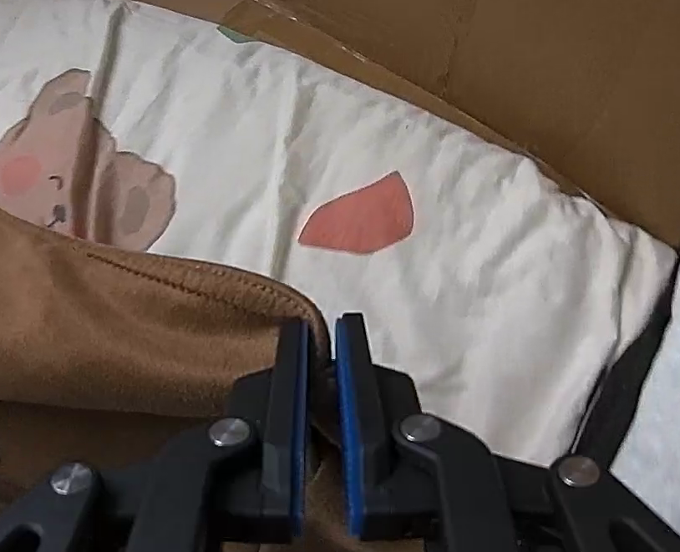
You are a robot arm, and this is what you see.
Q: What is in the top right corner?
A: It is a piece of brown cardboard.
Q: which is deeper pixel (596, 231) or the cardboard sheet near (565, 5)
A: pixel (596, 231)
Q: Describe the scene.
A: A black gripper with blue-lined jaws is at the edge of a piece of brown fabric. Behind it lies a wrinkled white cloth printed with a cartoon animal and a reddish shape. Brown cardboard is visible along the top.
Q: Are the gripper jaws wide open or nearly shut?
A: Nearly shut
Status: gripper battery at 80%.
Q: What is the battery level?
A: 80%
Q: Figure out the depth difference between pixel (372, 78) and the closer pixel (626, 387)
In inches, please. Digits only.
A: 6.2
